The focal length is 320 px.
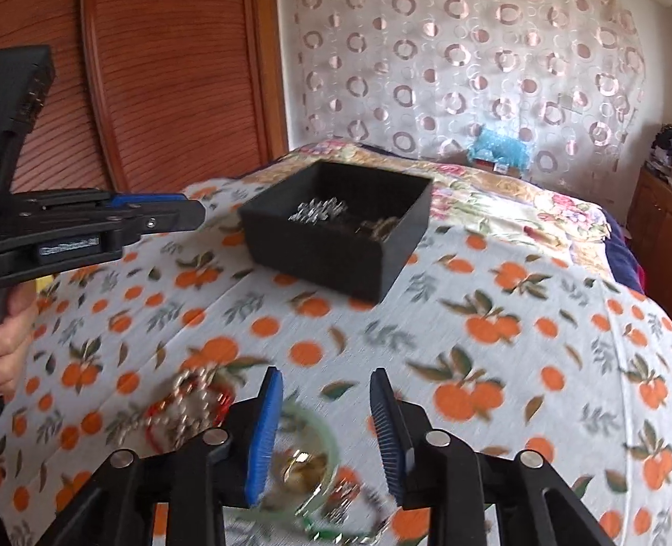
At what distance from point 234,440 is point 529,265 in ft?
0.948

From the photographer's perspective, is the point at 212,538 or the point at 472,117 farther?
the point at 472,117

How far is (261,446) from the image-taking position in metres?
0.070

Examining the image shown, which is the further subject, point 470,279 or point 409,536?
point 470,279

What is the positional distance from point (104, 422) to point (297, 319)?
0.159 m

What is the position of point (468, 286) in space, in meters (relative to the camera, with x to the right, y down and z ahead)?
(0.108, 0.010, 0.242)

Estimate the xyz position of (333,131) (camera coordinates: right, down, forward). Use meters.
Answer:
(-0.011, -1.020, 2.124)

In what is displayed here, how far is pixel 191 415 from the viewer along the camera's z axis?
0.529 feet

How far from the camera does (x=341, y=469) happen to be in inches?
5.42

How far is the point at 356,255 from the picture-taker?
0.689 ft

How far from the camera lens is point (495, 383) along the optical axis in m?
0.171

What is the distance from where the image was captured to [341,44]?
1.699 metres

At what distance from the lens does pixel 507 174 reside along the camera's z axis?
1.518 meters

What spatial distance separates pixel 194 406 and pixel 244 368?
4.1cm

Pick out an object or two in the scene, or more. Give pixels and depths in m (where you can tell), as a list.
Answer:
- wooden headboard (174, 67): 0.780 m
- cloth (508, 390): 0.165 m
- pale green bangle (328, 441)
- gold ring (300, 467)

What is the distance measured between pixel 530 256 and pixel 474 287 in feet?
0.288

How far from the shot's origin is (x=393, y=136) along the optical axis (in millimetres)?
1968
